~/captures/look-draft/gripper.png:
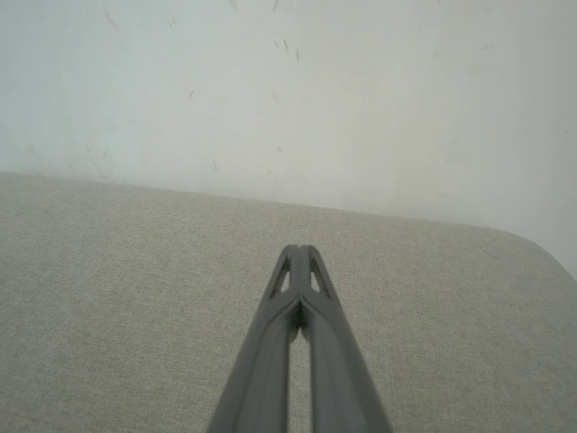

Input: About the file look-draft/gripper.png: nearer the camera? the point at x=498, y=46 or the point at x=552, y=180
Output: the point at x=498, y=46
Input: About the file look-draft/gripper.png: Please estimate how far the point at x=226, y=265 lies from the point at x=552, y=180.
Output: 55.0 centimeters
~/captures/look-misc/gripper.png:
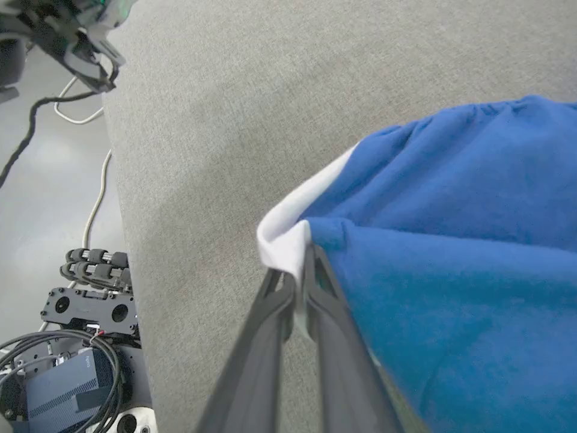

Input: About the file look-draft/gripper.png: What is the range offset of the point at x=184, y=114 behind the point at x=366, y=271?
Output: 19.9 centimeters
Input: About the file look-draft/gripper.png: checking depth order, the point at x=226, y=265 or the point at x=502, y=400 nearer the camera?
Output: the point at x=502, y=400
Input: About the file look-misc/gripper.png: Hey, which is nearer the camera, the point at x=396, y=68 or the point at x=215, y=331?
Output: the point at x=215, y=331
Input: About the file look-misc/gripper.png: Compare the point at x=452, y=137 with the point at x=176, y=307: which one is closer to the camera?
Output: the point at x=452, y=137
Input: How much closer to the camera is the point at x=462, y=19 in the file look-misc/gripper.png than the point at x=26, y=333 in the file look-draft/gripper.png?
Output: 3.8 centimeters
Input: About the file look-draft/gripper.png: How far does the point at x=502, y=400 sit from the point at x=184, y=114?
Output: 56.2 centimeters
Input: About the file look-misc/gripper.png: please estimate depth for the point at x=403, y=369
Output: 10.3 centimeters
